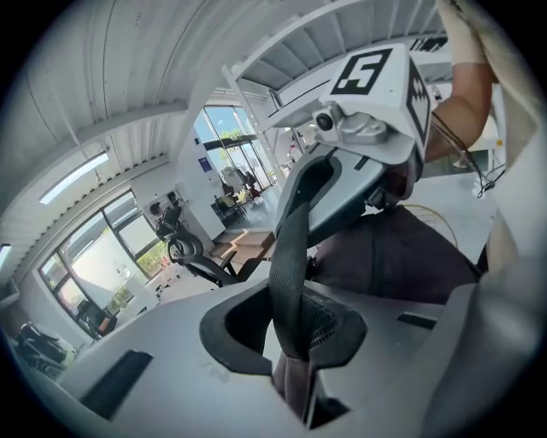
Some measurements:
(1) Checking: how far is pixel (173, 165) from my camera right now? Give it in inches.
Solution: 108.2
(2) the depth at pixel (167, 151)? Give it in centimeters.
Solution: 248.0
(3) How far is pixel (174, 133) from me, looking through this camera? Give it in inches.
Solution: 76.2
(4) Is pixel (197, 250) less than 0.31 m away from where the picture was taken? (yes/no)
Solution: no
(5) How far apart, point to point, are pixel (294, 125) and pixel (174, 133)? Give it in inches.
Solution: 100.0
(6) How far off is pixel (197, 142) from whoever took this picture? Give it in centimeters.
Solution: 328.2
